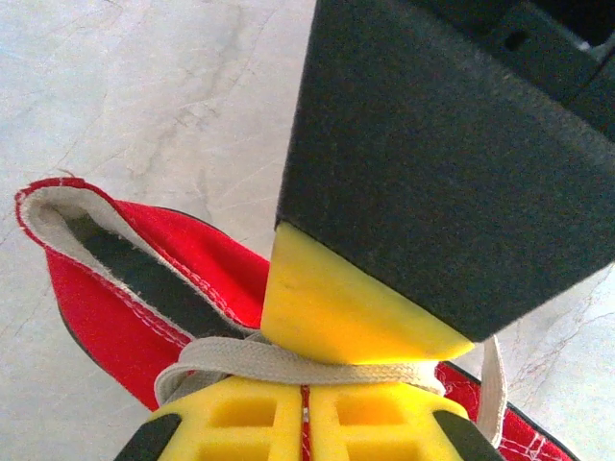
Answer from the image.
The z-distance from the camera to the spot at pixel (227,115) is 9 inches.
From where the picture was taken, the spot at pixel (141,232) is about 5 inches away.
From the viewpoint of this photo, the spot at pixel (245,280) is 5 inches away.
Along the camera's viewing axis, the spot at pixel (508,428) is 5 inches out.
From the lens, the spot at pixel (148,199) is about 7 inches away.
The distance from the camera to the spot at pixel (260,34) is 10 inches.
